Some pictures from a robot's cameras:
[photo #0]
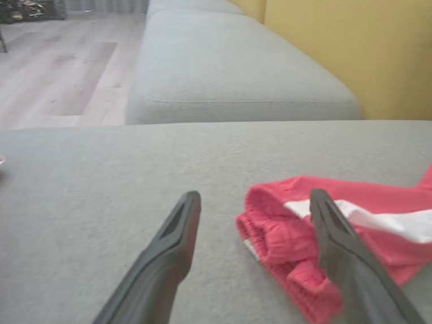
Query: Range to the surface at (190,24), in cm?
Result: Approx. 108.3 cm.
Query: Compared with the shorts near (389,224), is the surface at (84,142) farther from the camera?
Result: Yes.
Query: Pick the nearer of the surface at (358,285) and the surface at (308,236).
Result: The surface at (358,285).
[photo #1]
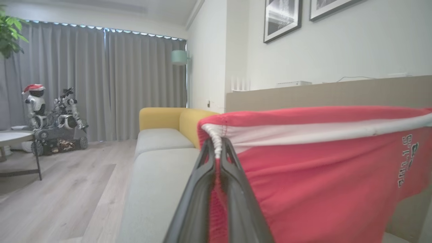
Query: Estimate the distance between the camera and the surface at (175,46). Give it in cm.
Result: Approx. 350.8 cm.
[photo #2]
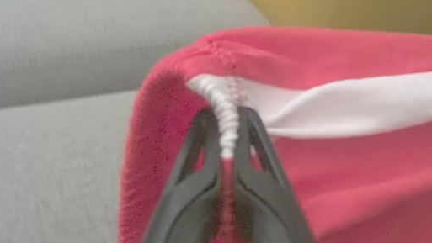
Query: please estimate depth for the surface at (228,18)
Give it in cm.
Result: Approx. 65.7 cm.
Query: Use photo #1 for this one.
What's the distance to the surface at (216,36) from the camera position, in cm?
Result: Approx. 204.4 cm.
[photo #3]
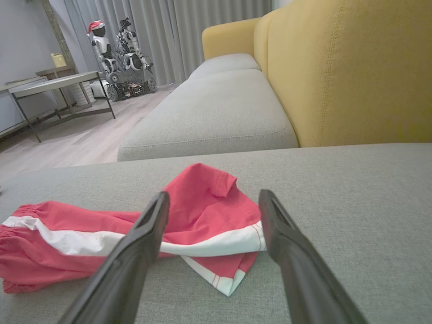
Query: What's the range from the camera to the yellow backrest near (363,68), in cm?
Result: Approx. 47.1 cm.
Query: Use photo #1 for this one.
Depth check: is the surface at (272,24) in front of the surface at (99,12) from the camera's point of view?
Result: Yes.
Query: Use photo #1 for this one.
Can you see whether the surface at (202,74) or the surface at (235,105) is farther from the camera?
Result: The surface at (202,74).
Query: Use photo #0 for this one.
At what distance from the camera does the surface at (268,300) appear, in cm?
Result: Approx. 19.4 cm.
